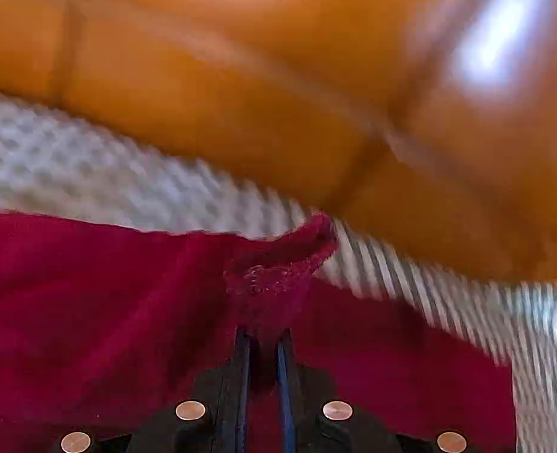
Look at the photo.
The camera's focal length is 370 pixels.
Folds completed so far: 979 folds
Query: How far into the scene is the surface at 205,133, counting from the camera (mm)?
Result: 444 millimeters, roughly.
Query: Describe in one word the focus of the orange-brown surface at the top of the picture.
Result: Blurry
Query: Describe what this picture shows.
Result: A dark gripper is pinching up a fold of deep red fabric that lies on a pale, striped textile, with a shiny orange-brown surface behind it.
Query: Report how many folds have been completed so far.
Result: 979 folds have been completed so far.
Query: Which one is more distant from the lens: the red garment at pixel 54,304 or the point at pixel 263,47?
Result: I think the point at pixel 263,47.
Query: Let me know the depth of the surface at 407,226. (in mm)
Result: That's 535 millimeters.
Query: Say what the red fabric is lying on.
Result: a pale striped textile
